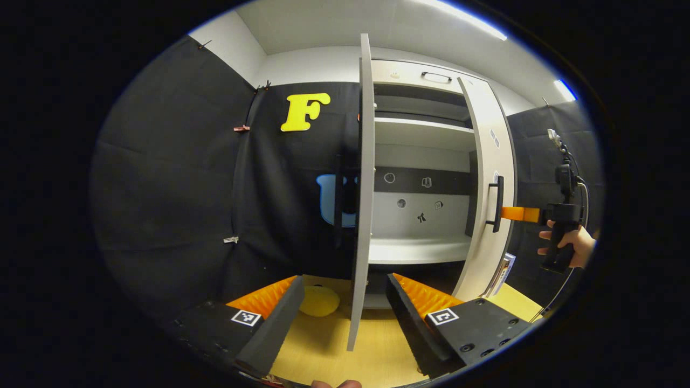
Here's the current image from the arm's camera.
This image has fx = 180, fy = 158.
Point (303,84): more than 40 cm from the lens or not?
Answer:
Yes.
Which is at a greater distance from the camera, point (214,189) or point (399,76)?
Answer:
Point (214,189).
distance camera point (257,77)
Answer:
86.0 cm.
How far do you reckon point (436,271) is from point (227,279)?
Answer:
103.3 cm.
